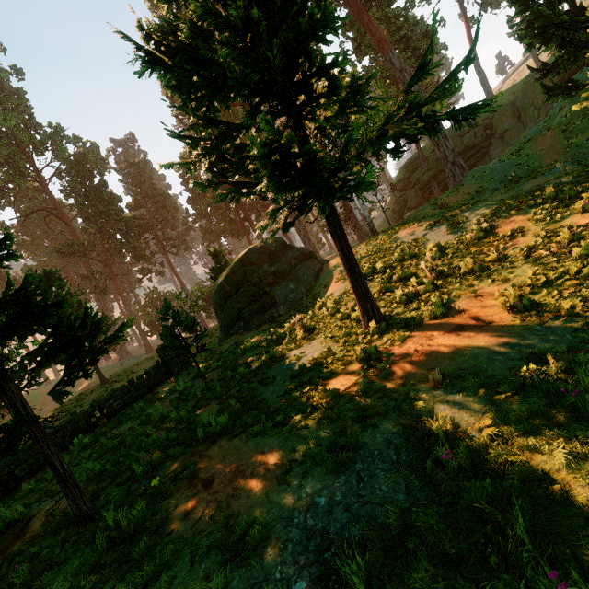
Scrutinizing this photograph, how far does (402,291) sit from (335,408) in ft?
22.2

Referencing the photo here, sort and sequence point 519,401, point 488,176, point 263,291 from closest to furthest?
point 519,401 < point 263,291 < point 488,176

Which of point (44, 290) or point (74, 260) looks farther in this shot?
point (74, 260)

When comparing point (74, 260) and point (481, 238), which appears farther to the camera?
point (74, 260)

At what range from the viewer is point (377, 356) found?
6711 mm

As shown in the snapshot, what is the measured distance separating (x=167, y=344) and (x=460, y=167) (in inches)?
1110

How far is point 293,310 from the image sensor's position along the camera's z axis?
1712 centimetres

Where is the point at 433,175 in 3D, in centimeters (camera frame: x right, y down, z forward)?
(1724, -1483, 3666)

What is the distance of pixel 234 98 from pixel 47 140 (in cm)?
4801

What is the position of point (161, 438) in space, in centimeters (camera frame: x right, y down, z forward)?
(-307, 332, 680)

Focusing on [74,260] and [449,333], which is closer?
[449,333]

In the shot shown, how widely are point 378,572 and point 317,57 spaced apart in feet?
40.3

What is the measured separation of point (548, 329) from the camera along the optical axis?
5.45 meters

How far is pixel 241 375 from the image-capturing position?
9.72m

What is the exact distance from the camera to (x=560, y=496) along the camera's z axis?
2684 mm

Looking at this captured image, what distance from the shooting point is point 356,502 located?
326 centimetres

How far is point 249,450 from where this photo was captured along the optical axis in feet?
16.3

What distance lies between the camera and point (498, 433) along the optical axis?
3.57 m

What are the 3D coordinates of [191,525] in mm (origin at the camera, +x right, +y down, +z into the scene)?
(-1311, 2958, 3764)

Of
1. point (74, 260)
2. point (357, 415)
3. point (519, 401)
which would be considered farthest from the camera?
point (74, 260)

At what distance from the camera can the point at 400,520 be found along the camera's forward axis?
2875 mm

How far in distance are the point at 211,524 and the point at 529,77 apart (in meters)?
44.7

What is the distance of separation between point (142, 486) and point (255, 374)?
449 centimetres
